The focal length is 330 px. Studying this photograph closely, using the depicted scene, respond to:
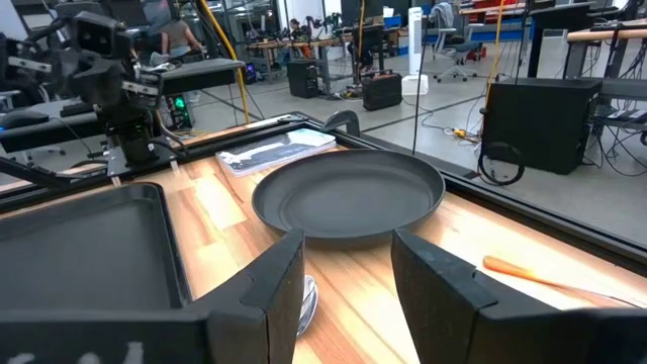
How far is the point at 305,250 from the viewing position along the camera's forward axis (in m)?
0.372

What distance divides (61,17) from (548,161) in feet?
8.517

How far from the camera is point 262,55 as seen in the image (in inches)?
237.17

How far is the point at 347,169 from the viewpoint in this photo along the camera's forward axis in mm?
532

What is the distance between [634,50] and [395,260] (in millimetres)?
3304

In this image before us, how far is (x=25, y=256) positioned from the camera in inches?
16.76

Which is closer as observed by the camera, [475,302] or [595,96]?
[475,302]

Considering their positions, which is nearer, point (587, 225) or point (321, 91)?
point (587, 225)

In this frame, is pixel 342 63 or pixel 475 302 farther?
pixel 342 63

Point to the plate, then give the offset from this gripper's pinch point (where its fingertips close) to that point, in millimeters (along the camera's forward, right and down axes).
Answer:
[348, 202], offset (348, 28, 7)

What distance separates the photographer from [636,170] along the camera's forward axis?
7.005 feet

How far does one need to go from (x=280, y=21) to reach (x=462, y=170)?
4.331 meters

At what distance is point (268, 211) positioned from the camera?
1.421ft

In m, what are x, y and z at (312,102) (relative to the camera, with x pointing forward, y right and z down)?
(5.004, -0.118, -1.254)

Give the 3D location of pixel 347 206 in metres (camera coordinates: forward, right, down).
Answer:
(0.449, 0.036, 0.030)

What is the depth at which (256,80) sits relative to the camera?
6.437 m

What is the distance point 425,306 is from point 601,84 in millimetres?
2679

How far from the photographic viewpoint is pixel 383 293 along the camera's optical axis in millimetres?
302
